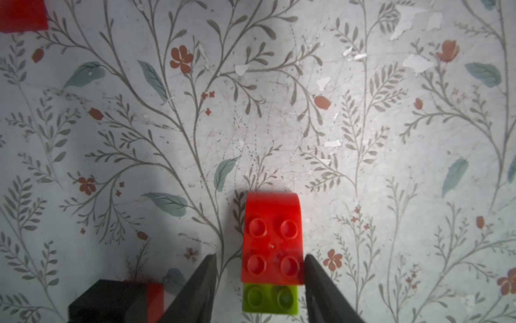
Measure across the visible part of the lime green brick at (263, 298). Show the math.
Physical size ≈ 2.9 cm
Edge pixels: (242, 298), (298, 300)
Apparent size = √((298 − 242)² + (300 − 298)²) = 56 px
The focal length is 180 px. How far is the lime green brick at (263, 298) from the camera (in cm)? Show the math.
Distance from the camera = focal length × physical size / apparent size = 180 × 2.9 / 56 = 9.3 cm
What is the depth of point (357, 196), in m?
0.121
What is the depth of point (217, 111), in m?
0.119
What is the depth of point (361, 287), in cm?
12.8
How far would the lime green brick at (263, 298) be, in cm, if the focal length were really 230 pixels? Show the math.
Distance from the camera = focal length × physical size / apparent size = 230 × 2.9 / 56 = 11.9 cm
